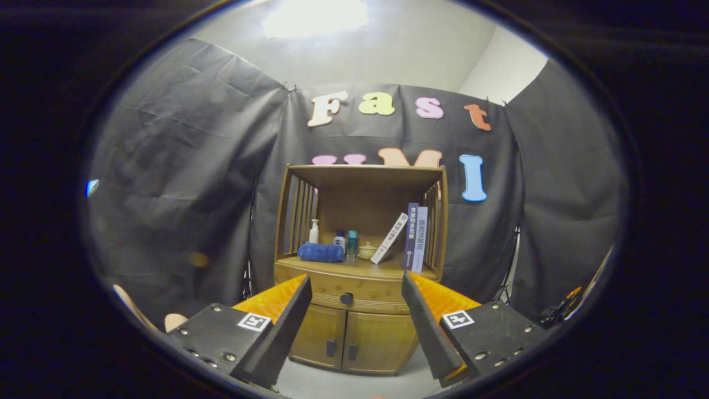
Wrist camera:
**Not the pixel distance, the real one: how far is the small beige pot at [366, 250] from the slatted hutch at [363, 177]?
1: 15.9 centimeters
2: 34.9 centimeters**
2

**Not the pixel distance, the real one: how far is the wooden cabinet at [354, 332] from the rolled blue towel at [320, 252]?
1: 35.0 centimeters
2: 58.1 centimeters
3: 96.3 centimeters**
1

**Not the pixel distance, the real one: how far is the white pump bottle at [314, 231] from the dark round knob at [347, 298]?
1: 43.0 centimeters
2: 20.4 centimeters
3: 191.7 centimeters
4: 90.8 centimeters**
1

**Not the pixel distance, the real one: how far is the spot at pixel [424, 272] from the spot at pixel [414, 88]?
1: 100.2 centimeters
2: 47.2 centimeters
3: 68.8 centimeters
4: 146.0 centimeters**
4

